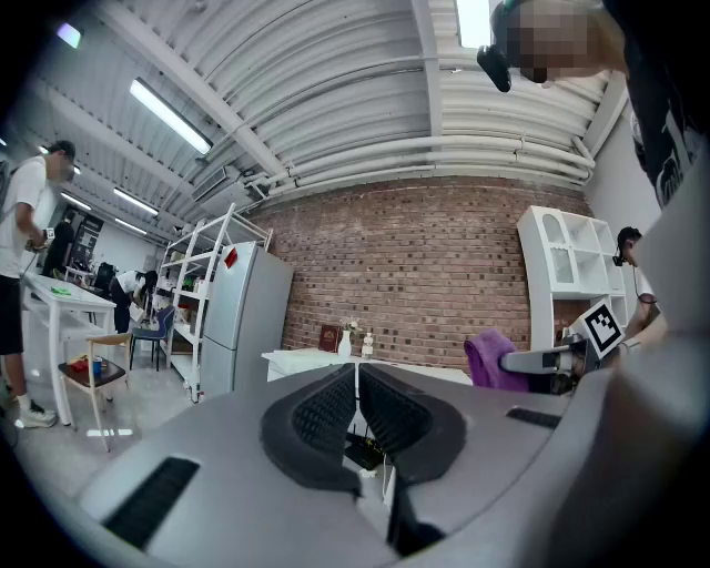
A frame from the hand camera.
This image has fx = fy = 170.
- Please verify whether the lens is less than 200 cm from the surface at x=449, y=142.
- yep
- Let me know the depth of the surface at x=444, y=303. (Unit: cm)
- Roughly 120.9 cm.
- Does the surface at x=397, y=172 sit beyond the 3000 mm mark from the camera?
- nope
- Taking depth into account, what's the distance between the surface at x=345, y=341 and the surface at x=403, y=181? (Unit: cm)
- roughly 171.4 cm
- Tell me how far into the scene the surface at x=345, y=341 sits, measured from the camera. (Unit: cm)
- The surface at x=345, y=341 sits about 127.6 cm away.
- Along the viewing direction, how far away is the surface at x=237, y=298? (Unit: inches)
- Around 43.4 in.
